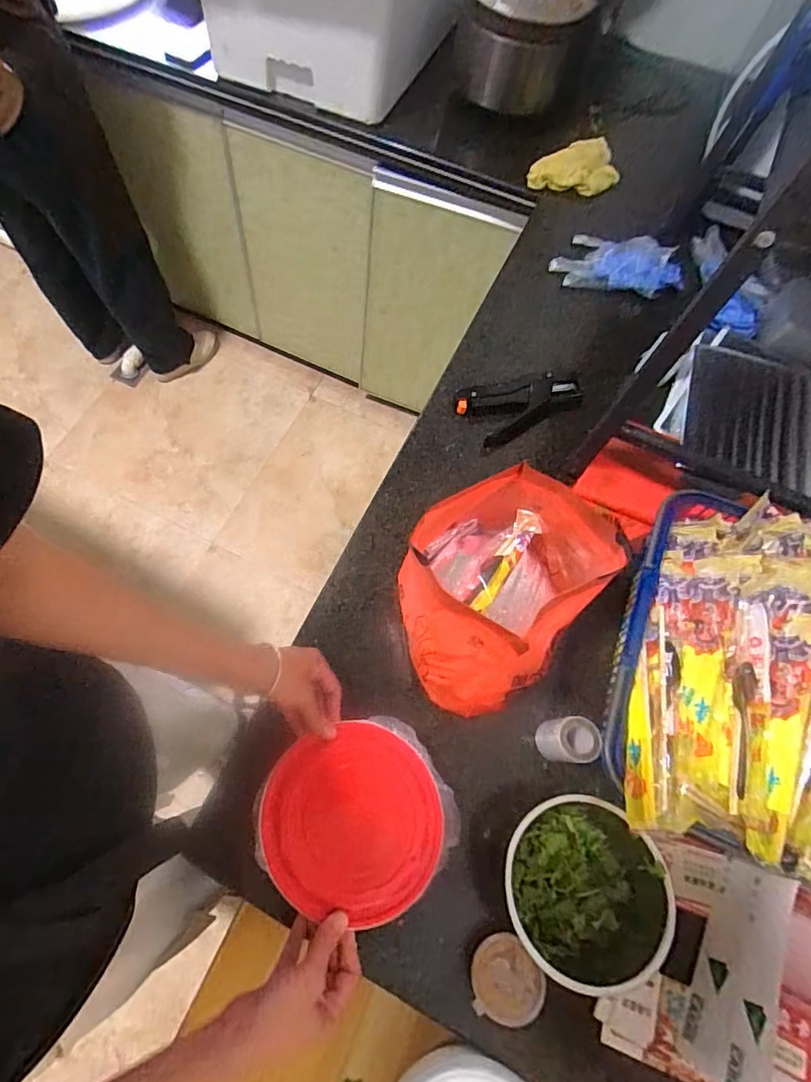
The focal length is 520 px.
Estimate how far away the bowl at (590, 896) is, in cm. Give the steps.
Endpoints: (590, 796), (591, 998)
Real size ≈ 18.7 cm
Apparent size = √((591 − 590)² + (998 − 796)²) = 202 px
Distance from the camera = focal length × real size / apparent size = 520 × 18.7 / 202 = 48.1 cm
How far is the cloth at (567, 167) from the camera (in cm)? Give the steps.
Endpoints: (526, 185), (612, 155)
Real size ≈ 16.2 cm
Apparent size = √((612 − 526)² + (185 − 155)²) = 91 px
Distance from the camera = focal length × real size / apparent size = 520 × 16.2 / 91 = 92.6 cm
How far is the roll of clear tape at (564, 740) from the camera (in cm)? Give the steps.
Endpoints: (534, 740), (602, 740)
Real size ≈ 7.0 cm
Apparent size = 602 − 534 = 68 px
Distance from the camera = focal length × real size / apparent size = 520 × 7.0 / 68 = 53.5 cm
